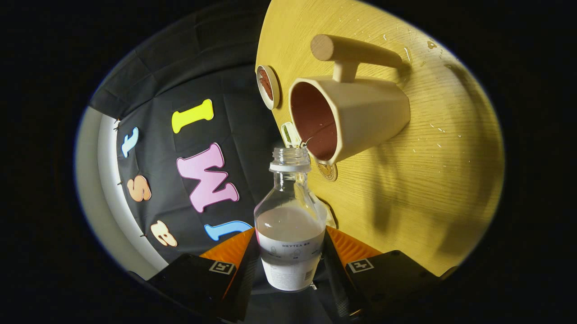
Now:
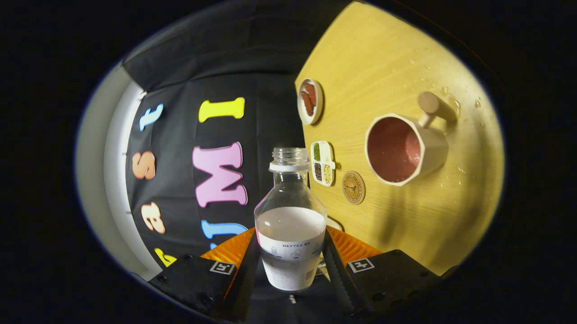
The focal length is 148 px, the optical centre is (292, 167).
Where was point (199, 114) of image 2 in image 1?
[173, 125]
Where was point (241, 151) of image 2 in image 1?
[220, 151]
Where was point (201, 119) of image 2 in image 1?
[176, 131]
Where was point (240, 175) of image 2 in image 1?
[225, 174]
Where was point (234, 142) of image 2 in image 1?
[211, 144]
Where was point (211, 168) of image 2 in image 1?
[197, 174]
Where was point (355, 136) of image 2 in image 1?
hidden
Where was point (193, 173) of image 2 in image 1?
[183, 182]
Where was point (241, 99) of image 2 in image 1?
[208, 100]
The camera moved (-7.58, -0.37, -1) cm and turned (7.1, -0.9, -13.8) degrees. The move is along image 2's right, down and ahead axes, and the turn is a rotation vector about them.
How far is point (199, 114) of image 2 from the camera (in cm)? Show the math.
Match in image 1: (173, 125)
Lens distortion: too large to triangulate
Depth ≈ 69.8 cm
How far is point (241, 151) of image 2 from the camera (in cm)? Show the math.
Match in image 1: (220, 151)
Lens distortion: too large to triangulate
Depth ≈ 71.2 cm
